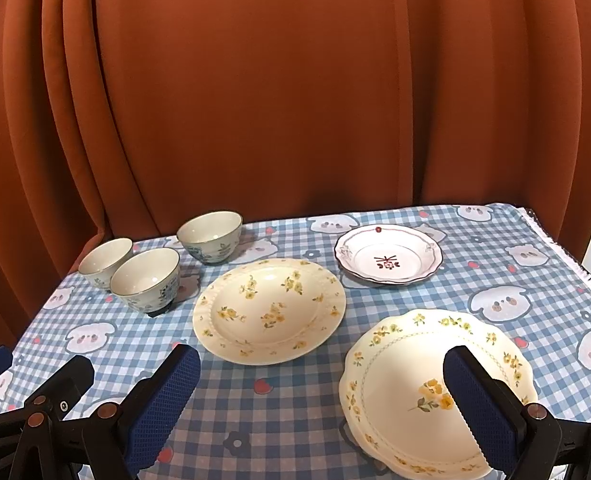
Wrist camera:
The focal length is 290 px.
point [339, 80] depth value (cm):
49
range offset point [568, 214] behind point [443, 413] (cm):
27
farther one between point [266, 199] and point [306, 60]:
point [266, 199]
distance between point [568, 214] and point [443, 413] (cm):
65
point [271, 127] camera distance (cm):
54
3D dist point [306, 60] to point [158, 447] (cm):
57
